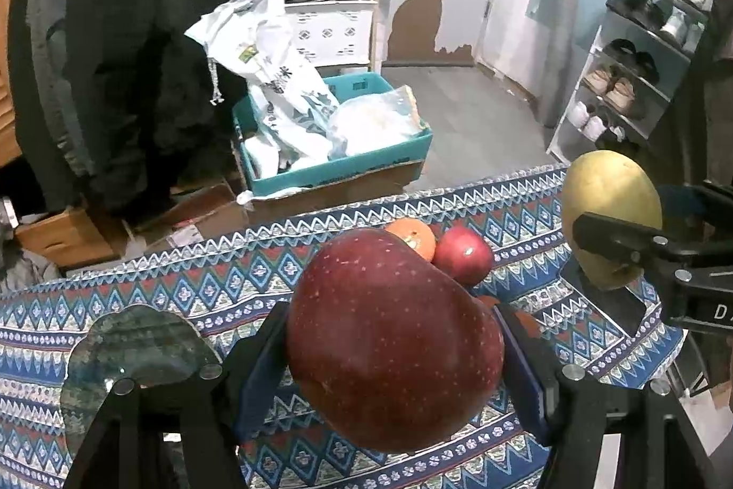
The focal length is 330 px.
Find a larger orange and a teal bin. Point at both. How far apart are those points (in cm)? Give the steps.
Larger orange: at (414, 232), depth ≈ 36.9 cm
Teal bin: at (346, 87), depth ≈ 71.7 cm
Difference across the image ≈ 34.9 cm
Depth difference = 71.7 − 36.9 = 34.8 cm
Straight-line distance = √(difference across the image² + depth difference²) = √(34.9² + 34.8²) = 49.3 cm
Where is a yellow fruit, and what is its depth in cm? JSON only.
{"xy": [605, 184], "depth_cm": 13.8}
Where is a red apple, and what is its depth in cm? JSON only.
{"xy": [390, 349], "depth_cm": 7.0}
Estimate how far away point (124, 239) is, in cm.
71.0
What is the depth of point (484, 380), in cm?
7.7
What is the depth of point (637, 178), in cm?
13.6
